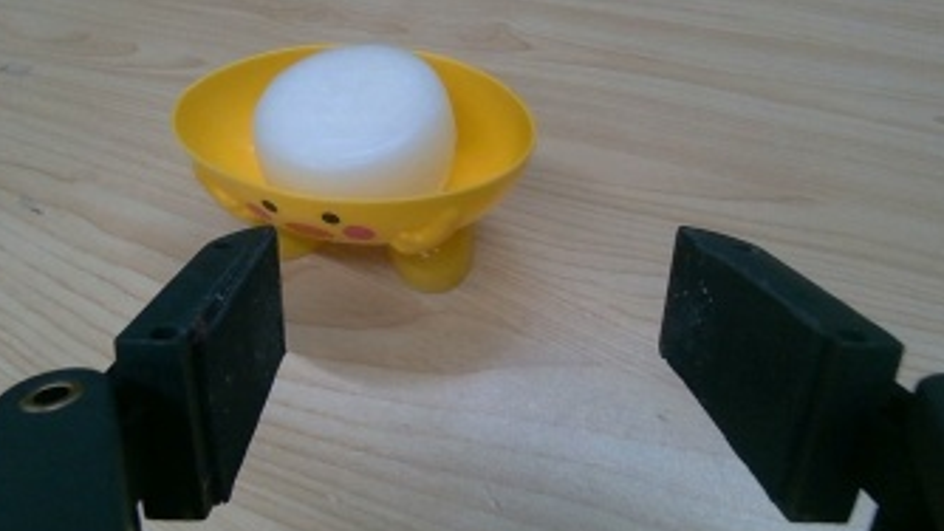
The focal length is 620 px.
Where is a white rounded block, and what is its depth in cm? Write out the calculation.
Pixel: (354, 120)
Edges: (252, 121), (453, 121)
Apparent span = 453 - 252 = 201 px
Real span ≈ 6.4 cm
Depth = focal length * real span / apparent span = 620 * 6.4 / 201 = 19.7 cm
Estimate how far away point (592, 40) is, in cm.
30.7
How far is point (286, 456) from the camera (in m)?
0.191
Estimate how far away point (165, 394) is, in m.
0.070
